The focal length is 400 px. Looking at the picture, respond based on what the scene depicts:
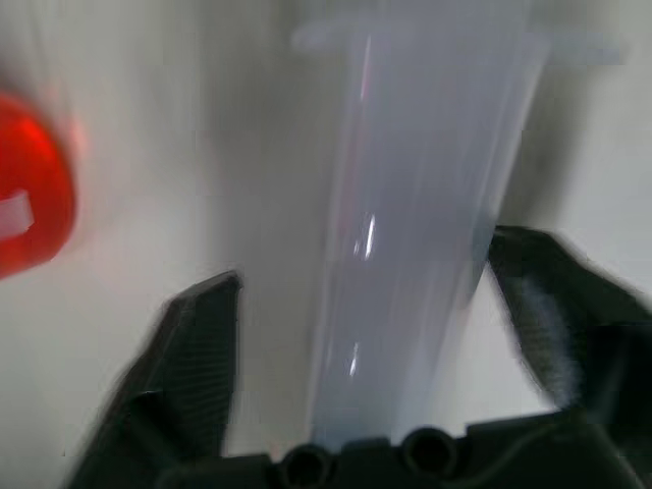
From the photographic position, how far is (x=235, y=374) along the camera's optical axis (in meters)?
0.088

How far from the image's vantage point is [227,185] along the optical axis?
0.127 meters

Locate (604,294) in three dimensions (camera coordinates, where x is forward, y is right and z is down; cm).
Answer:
(6.8, 4.9, 0.9)

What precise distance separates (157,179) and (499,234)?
0.354 feet

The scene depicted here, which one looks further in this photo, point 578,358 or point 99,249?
point 99,249

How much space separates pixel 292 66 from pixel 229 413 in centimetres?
8.8

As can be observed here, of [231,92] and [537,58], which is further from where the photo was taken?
[231,92]

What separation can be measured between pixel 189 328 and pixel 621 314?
0.246 ft

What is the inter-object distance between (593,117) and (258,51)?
0.086 meters

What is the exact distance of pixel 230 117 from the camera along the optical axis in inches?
4.75

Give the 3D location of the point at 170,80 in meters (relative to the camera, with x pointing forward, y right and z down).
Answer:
(0.124, -0.047, -0.051)

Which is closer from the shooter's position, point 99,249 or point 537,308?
point 537,308

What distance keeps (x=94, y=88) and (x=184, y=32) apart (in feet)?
0.131

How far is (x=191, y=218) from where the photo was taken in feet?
0.443

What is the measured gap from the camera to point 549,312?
7.4 cm

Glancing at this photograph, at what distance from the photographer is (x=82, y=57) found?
13.1 centimetres

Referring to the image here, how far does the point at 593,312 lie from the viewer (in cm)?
6.5

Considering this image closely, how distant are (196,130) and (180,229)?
0.034 metres

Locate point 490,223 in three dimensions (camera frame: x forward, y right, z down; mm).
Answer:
(92, 39, -5)

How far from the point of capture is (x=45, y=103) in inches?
5.55

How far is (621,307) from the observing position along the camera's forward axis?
0.215 ft
